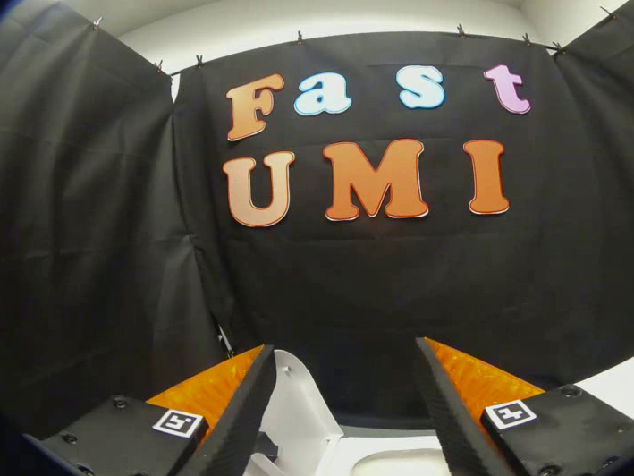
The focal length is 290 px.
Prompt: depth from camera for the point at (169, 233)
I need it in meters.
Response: 1.221 m

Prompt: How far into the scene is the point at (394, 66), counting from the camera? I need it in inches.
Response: 41.8 in

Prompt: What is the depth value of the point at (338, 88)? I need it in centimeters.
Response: 110.9 cm

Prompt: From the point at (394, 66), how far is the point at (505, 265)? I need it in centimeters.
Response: 106.8 cm

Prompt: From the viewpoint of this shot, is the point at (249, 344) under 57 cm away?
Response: Nope

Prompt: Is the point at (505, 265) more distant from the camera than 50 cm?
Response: Yep

